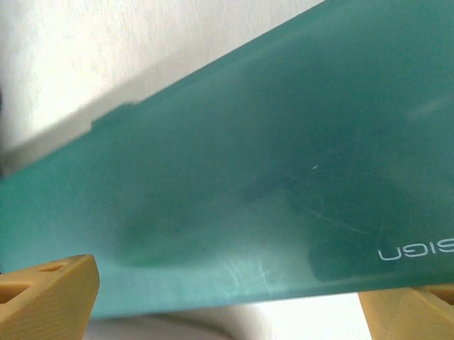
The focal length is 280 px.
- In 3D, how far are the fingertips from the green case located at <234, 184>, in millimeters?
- 30 millimeters.
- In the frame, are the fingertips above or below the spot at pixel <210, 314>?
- Above.
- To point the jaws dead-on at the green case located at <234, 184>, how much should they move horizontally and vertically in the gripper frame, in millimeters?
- Right by 2 millimeters / up by 29 millimeters.
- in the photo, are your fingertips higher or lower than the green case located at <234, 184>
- Lower.
